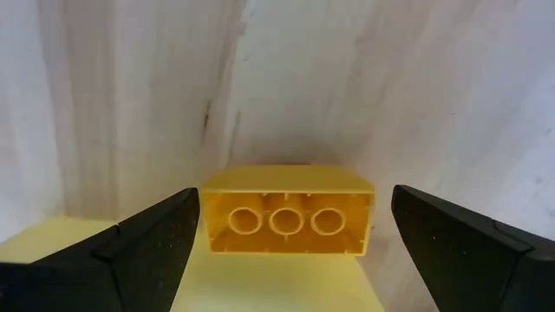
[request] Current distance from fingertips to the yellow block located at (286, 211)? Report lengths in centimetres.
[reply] The fingertips are 0.7 centimetres from the yellow block located at (286, 211).
